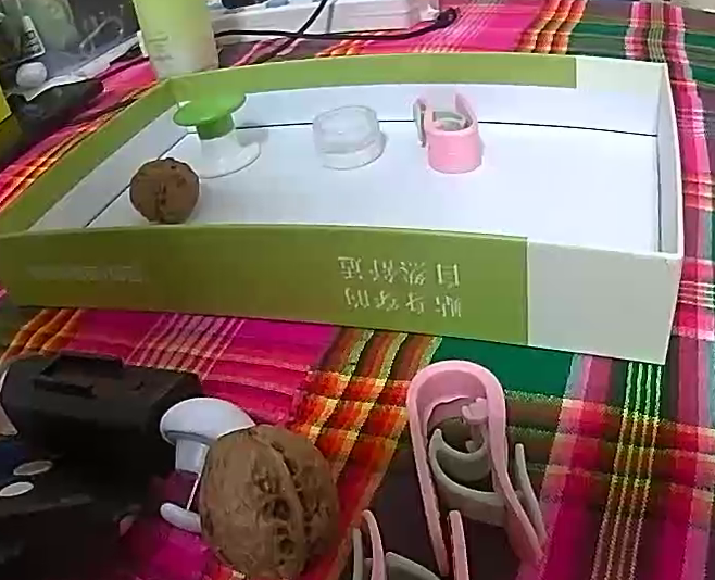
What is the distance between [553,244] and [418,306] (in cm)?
4.3

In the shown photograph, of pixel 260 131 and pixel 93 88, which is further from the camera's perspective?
pixel 93 88

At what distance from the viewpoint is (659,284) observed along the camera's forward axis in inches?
5.88

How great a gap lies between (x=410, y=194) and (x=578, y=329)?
105mm

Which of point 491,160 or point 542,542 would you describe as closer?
point 542,542

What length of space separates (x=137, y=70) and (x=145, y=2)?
0.432 ft

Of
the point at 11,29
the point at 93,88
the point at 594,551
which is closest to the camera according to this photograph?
the point at 594,551

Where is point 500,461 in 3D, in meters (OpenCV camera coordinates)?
(0.028, 0.033, 0.126)

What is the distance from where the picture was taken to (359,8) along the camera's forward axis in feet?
1.530

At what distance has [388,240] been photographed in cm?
17.3

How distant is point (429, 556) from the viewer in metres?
0.129

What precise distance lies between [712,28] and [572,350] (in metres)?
0.386

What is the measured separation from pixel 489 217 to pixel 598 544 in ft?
0.431

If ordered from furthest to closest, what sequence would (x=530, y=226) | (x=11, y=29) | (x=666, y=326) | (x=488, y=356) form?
(x=11, y=29), (x=530, y=226), (x=488, y=356), (x=666, y=326)

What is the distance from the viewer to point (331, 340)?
0.192 metres

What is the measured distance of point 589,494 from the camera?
0.443 feet

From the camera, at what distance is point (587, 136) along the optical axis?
27.1 centimetres

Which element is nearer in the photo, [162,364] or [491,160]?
[162,364]

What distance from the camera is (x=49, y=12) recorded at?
1.932 feet

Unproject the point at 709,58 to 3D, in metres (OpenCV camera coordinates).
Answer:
(0.212, -0.159, 0.364)

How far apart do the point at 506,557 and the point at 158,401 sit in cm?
8.9

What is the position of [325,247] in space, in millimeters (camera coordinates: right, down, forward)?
(-9, -12, 180)

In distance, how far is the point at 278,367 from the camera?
0.188 meters
